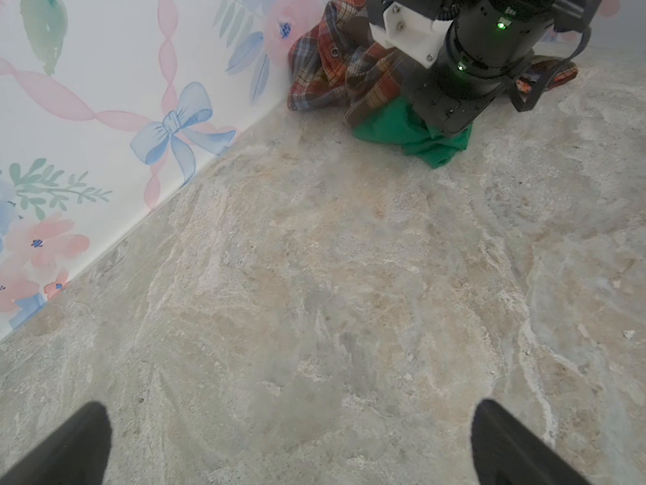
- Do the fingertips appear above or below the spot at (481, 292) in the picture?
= below
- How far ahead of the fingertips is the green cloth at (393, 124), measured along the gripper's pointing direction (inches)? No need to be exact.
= 15
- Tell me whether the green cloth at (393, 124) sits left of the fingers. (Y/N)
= N
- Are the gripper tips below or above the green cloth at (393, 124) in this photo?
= below
